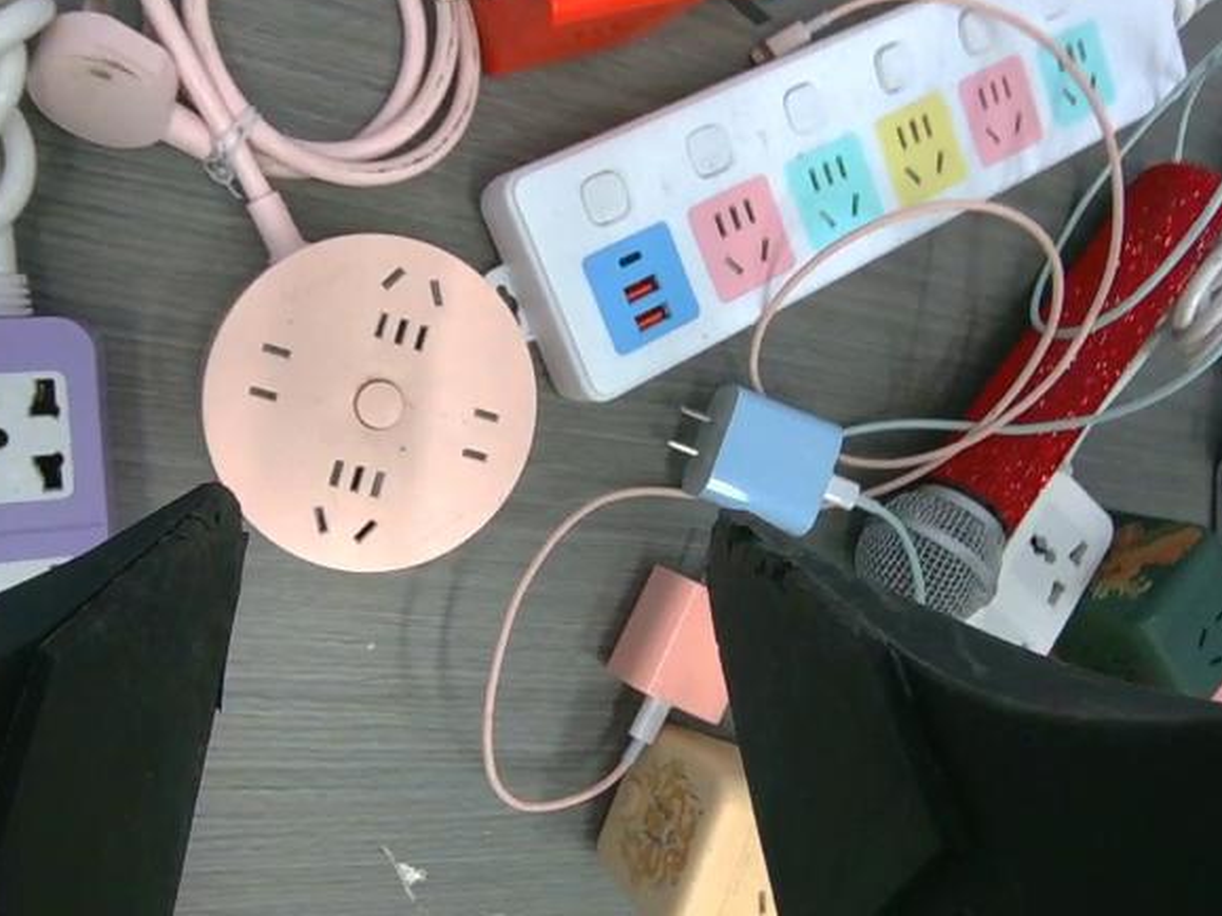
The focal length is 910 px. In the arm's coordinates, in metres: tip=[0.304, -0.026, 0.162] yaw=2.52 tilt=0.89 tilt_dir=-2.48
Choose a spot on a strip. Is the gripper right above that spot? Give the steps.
Strip: at (849, 138)
Going straight down, the gripper lands at: (340, 460)
Error right in the image ≈ 0.178 m
Error up in the image ≈ 0.108 m
Image right, in the arm's axes = (cos(yaw), sin(yaw)) = (cos(2.52), sin(2.52)) = (-0.813, 0.582)
Image up, in the arm's axes = (-sin(yaw), cos(yaw)) = (-0.582, -0.813)
Move = error right × image right + error up × image up = 0.178 × (-0.813, 0.582) + 0.108 × (-0.582, -0.813) = (-0.208, 0.016) m
New position = tip + move = (0.304, -0.026) + (-0.208, 0.016) = (0.096, -0.010) m
Distance to move = √((-0.208)² + 0.016²) = 0.209 m
Lined up (within 0.02 m)? 0.209 ≥ 0.02, so no
